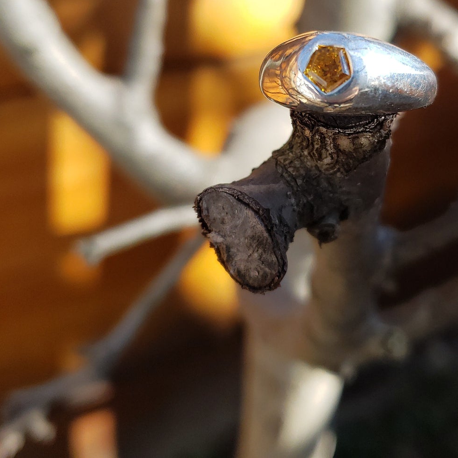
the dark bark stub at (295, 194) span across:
14 mm
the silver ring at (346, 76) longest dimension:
21 mm
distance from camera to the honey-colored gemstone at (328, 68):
120 mm
